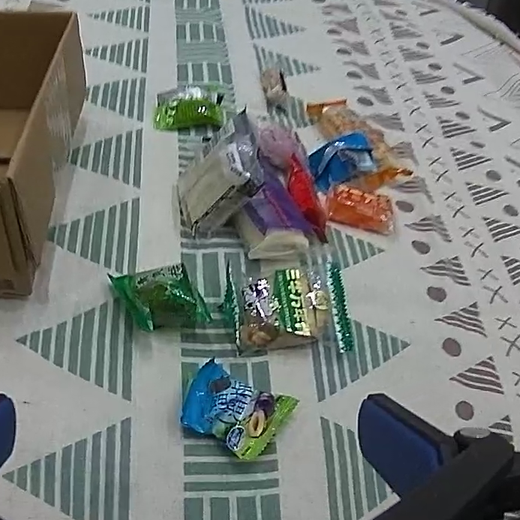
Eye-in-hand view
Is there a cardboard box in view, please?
Yes, part of a cardboard box is visible on the left.
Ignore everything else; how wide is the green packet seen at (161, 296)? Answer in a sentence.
The green packet seen at (161, 296) is roughly 1.8 inches across.
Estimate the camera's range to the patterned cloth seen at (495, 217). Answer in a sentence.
Looking through the camera, the patterned cloth seen at (495, 217) is about 17.6 inches away.
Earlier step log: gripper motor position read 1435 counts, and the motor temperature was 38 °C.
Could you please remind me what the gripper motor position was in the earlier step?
1435 counts
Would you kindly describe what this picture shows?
Assorted colourful wrapped packets are spread over a cloth with triangles and stripes, with part of a cardboard box on the left and dark gripper fingers at the lower edges.
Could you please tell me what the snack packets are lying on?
A patterned cloth
